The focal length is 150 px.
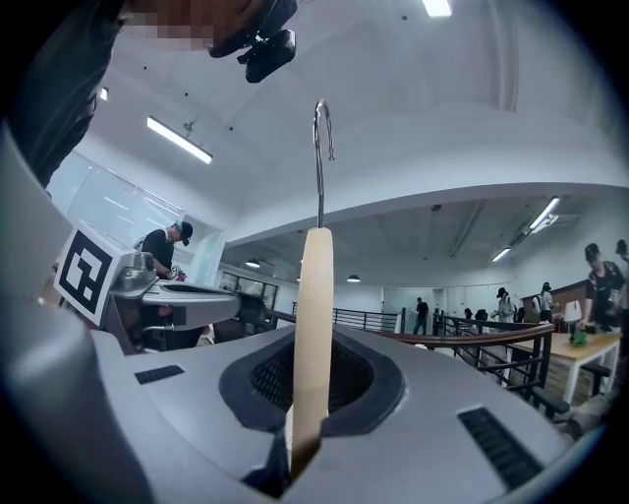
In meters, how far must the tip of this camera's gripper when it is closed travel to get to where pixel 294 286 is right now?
7.23

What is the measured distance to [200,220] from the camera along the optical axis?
2.64 metres

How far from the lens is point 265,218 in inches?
97.63

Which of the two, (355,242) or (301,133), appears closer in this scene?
(301,133)

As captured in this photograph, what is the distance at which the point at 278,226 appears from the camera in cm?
214.1

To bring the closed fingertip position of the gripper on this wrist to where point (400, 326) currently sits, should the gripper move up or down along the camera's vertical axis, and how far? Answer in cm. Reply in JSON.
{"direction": "down", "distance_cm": 282.3}

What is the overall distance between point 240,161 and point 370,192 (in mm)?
2915

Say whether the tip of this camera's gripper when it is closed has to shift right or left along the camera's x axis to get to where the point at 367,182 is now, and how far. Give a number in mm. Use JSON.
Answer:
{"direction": "right", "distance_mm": 572}

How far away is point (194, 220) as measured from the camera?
8.563 feet

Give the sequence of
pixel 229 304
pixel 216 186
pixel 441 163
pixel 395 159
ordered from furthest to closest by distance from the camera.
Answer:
pixel 216 186 > pixel 395 159 > pixel 441 163 > pixel 229 304

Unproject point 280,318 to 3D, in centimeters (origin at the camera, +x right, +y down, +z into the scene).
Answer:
(-38.7, 75.5, 156.4)

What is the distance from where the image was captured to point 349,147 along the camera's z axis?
74.08 inches

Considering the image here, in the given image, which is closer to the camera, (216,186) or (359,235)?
(216,186)

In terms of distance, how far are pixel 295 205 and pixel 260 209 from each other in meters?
1.01

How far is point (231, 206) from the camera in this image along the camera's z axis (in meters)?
3.25

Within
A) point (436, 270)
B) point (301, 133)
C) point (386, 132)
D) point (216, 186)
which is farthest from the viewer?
point (436, 270)

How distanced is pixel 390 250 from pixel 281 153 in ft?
16.03

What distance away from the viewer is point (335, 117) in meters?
1.89

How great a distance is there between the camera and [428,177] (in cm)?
109.7

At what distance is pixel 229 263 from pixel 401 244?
21.212ft

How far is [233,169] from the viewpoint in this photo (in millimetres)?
2984

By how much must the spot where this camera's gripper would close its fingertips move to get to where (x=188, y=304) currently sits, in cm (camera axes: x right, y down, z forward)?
(-11.3, -0.2, 0.5)

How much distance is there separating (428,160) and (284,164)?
2.61 m

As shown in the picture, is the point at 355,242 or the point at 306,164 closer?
the point at 306,164

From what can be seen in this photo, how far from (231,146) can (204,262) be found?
2569 mm

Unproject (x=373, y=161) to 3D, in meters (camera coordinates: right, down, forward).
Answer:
(0.696, -1.054, 1.544)

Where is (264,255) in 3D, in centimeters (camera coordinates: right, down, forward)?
(-219.0, 19.2, 629.2)
